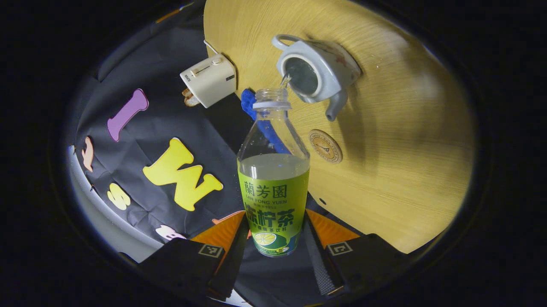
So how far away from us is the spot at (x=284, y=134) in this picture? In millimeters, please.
96 mm.

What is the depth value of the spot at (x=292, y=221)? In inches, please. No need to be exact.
4 in.

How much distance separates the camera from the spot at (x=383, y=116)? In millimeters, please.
131 mm.

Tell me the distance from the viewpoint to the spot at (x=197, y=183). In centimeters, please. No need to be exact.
54 cm.

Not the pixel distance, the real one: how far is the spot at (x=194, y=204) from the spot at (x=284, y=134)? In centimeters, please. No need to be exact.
68 cm.

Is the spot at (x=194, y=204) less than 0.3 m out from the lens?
No.

